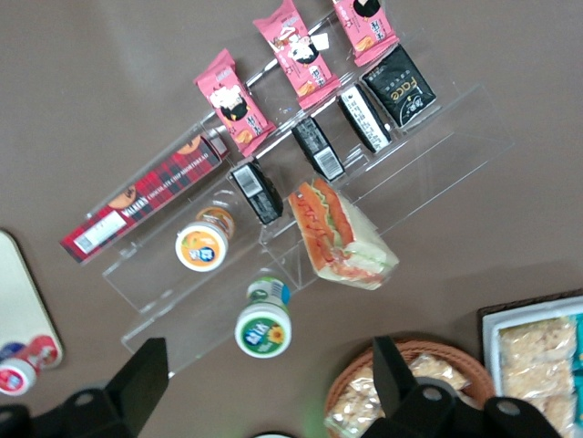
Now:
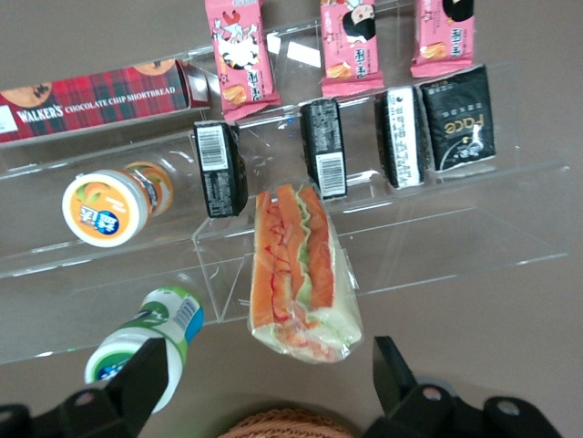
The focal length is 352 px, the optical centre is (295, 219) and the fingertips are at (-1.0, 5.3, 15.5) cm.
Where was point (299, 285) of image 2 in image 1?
[333, 238]
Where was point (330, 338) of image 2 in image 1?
[366, 262]
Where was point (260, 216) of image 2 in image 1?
[295, 209]
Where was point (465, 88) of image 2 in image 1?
[392, 66]
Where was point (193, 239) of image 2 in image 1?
[260, 242]
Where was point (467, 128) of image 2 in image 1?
[407, 90]
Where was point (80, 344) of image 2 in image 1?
[220, 339]
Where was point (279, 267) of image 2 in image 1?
[318, 234]
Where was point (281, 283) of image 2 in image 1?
[323, 241]
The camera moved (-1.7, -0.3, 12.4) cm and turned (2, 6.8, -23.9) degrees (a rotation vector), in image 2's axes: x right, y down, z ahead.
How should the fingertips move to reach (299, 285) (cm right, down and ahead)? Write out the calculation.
Same point in image 1: (333, 238)
Lens distortion: small
With the camera's turn undone = (333, 238) rotated by (-2, -6.8, 23.9) degrees = (279, 255)
Parallax in y = 255 − 285 = -30 px
Pixels from centre = 255 − 219 = 36 px
Depth = (focal length × move down − pixels from centre × move ahead) / parallax = (352 × (-0.3) − 36 × 12.4) / (-30) = (-105.6 − 446.4) / (-30) = -552 / (-30) = 18.4 cm
Right of the camera = (x − centre x) × depth / focal length = (299 − 295) × 18.4 / 352 = 0.2 cm
Down from the camera = (y − centre y) × depth / focal length = (285 − 219) × 18.4 / 352 = 3.4 cm
From the fingertips = (right, down, depth) − fingertips = (0.2, 3.4, 18.4) − (-1.0, 5.3, 15.5) = (1.2, -1.9, 2.9) cm
If I closed now, would that point be between the fingertips? no
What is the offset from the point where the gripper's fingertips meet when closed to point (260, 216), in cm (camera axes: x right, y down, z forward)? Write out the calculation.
Same point in image 1: (295, 209)
Lens distortion: small
With the camera's turn undone = (295, 209) rotated by (-2, -6.8, 23.9) degrees = (256, 213)
Parallax in x = 256 − 260 = -4 px, too small to triangulate
Depth by eye ≈ 24.6 cm
Right of the camera = (x − centre x) × depth / focal length = (260 − 295) × 24.6 / 352 = -2.4 cm
Down from the camera = (y − centre y) × depth / focal length = (216 − 219) × 24.6 / 352 = -0.2 cm
From the fingertips = (right, down, depth) − fingertips = (-2.4, -0.2, 24.6) − (-1.0, 5.3, 15.5) = (-1.4, -5.5, 9.1) cm
If I closed now, would that point be between the fingertips? no
